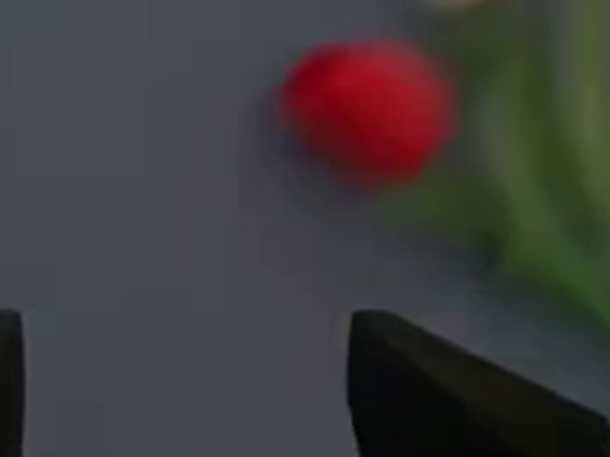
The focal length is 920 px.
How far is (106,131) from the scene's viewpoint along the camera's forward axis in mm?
256

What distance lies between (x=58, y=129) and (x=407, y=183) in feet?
0.36

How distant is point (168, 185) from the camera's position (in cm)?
26.1

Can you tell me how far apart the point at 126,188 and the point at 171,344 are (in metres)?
0.04

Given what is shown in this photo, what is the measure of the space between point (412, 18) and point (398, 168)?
64mm

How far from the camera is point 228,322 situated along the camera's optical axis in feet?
0.85

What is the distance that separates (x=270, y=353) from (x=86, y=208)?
6.6 centimetres

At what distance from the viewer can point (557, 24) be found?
343 millimetres

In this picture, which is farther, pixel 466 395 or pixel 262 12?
pixel 262 12

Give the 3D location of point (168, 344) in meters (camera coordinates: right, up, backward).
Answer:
(-0.038, -0.032, -0.251)

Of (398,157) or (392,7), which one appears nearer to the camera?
(398,157)

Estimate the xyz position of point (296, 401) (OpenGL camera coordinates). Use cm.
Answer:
(-0.4, -4.8, -26.5)

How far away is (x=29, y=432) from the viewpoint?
0.23 metres

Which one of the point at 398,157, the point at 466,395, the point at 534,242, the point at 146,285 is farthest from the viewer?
the point at 534,242

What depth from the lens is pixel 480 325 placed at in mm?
300

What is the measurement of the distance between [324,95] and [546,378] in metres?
0.11

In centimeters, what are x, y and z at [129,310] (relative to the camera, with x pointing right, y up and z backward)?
(-4.8, -2.2, -24.8)

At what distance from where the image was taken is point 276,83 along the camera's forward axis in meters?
0.29

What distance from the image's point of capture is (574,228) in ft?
1.04

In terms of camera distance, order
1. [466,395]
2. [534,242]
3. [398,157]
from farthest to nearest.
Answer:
[534,242] → [398,157] → [466,395]

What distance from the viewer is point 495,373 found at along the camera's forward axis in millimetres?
93

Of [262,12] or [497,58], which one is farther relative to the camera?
[497,58]

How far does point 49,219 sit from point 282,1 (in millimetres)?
106
